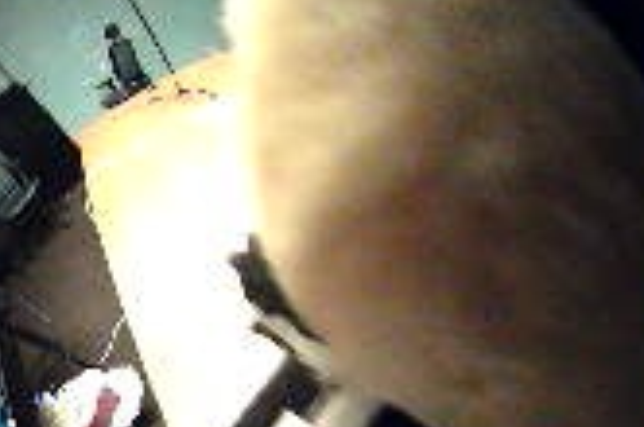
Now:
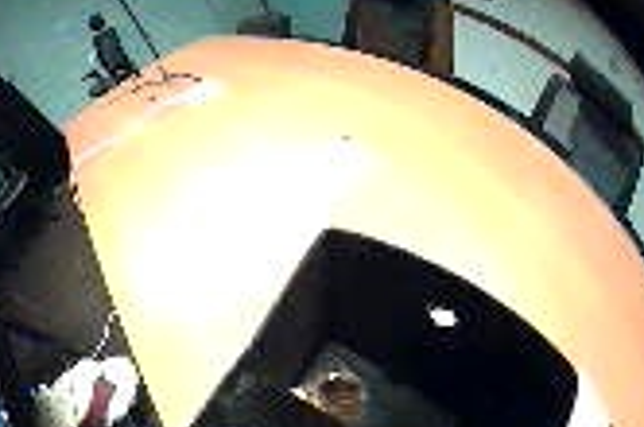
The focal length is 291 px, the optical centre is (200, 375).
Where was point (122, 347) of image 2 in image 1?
[126, 358]
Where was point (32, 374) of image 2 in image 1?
[37, 381]
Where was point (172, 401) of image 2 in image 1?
[182, 416]
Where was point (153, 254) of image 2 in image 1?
[165, 268]
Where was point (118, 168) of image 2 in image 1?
[129, 179]
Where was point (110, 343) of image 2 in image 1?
[114, 354]
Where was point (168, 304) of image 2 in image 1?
[180, 319]
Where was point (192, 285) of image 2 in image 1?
[204, 301]
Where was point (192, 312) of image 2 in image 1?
[203, 328]
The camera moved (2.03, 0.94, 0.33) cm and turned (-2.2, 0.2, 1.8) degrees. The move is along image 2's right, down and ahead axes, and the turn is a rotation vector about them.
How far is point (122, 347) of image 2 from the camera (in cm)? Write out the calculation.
Match in image 1: (126, 358)
Lens distortion: small
With the camera's turn undone = (126, 358) rotated by (2.2, -0.2, -1.8) degrees = (124, 349)
Parallax in x = 124 - 122 = 2 px, too small to triangulate
Estimated depth ~ 182.1 cm
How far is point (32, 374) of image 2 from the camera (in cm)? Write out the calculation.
Match in image 1: (37, 381)
Lens distortion: too large to triangulate
Estimated depth ~ 207.9 cm
